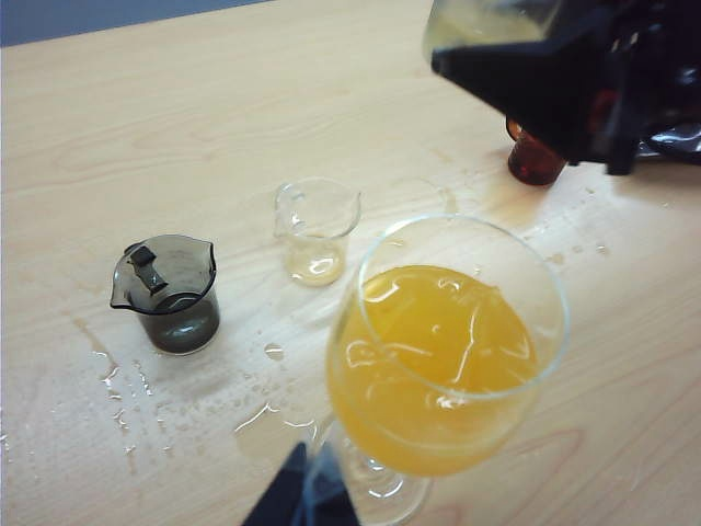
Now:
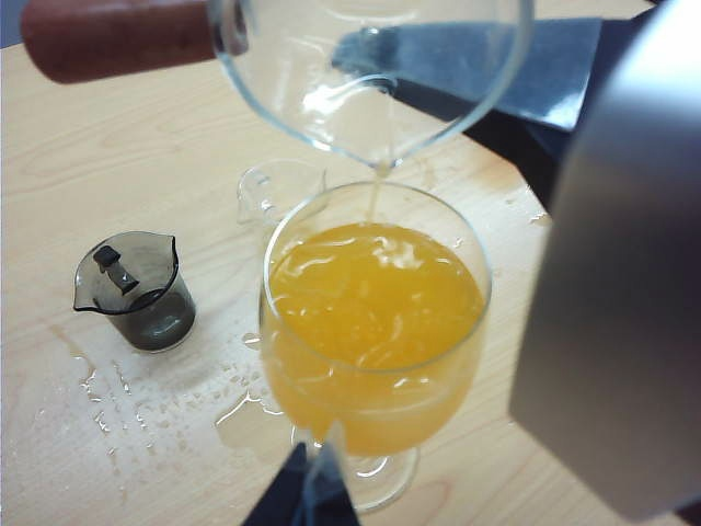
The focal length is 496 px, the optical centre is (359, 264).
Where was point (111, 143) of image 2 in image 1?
[144, 144]
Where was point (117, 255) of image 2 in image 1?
[153, 257]
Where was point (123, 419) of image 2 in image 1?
[142, 418]
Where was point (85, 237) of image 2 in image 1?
[114, 235]
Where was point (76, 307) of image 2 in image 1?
[112, 304]
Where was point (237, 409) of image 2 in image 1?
[255, 418]
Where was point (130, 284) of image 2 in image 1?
[159, 285]
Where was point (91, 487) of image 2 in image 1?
[107, 485]
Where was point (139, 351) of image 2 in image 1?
[162, 352]
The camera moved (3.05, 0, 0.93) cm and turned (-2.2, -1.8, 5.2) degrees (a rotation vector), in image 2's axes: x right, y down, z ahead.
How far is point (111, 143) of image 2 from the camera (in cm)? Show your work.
In image 1: (144, 144)
Lens distortion: small
Without the rotation = (144, 144) rotated by (2.2, 1.8, -5.2) degrees = (150, 145)
Parallax in x = 150 - 111 = 39 px
Pixels from centre = 150 - 359 = -209 px
Depth = (focal length × move right - pixels from centre × move ahead) / parallax = (496 × 3.05 - (-209) × 0.93) / 39 = (1512.8 - (-194.37)) / 39 = 1707.17 / 39 = 43.8 cm
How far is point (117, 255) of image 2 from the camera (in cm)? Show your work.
In image 1: (153, 257)
Lens distortion: small
Without the rotation = (153, 257) rotated by (2.2, 1.8, -5.2) degrees = (170, 256)
Parallax in x = 170 - 117 = 53 px
Pixels from centre = 170 - 359 = -189 px
Depth = (focal length × move right - pixels from centre × move ahead) / parallax = (496 × 3.05 - (-189) × 0.93) / 53 = (1512.8 - (-175.77)) / 53 = 1688.57 / 53 = 31.9 cm
